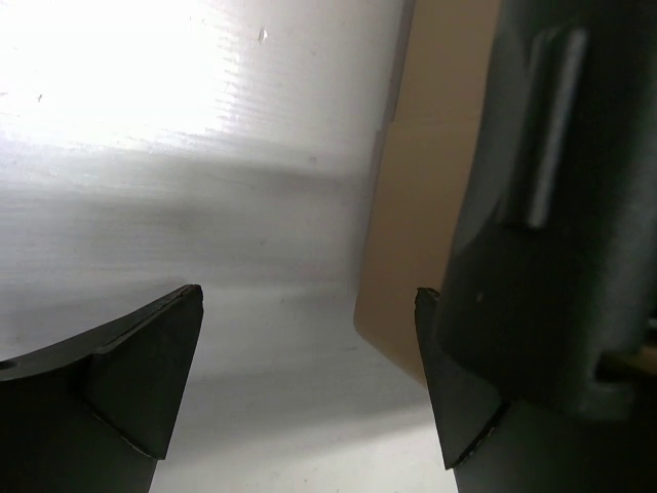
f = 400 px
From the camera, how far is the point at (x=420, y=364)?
About 16 centimeters
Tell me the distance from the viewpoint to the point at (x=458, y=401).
About 10 centimeters
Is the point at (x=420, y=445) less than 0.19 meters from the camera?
No
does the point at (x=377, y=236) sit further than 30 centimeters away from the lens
No
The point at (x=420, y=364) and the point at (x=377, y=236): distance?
About 6 centimeters
